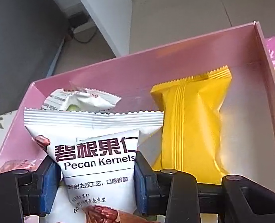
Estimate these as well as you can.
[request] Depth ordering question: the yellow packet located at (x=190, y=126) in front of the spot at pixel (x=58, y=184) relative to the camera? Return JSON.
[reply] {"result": false}
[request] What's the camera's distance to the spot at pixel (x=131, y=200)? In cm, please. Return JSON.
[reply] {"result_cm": 11.9}
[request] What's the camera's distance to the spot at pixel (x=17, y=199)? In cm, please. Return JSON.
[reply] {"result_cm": 7.5}
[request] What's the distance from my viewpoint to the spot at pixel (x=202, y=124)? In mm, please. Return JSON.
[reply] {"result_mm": 199}
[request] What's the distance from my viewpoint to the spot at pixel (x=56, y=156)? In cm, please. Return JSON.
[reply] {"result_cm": 12.4}
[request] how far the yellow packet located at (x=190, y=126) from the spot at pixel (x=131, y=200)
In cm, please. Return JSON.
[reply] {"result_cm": 9.4}
